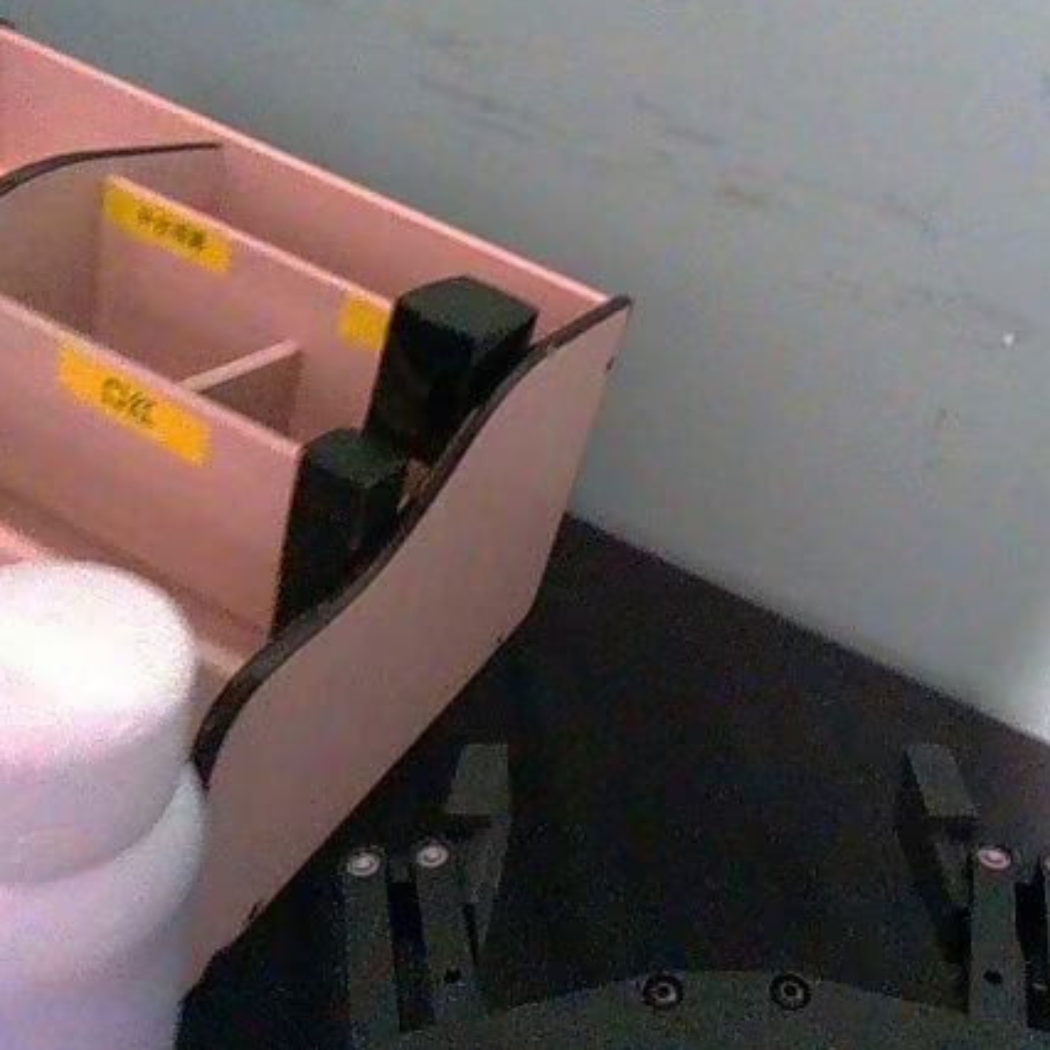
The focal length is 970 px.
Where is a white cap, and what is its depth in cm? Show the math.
Position in the image: (38, 679)
Opposite edges: (35, 563), (35, 878)
Apparent size = 878 - 563 = 315 px
Actual size ≈ 4.0 cm
Depth = focal length × actual size / apparent size = 970 × 4.0 / 315 = 12.3 cm
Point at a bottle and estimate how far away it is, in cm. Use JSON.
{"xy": [38, 789], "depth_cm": 11.4}
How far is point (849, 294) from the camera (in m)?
0.400
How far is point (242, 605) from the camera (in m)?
0.272
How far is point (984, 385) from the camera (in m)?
0.397
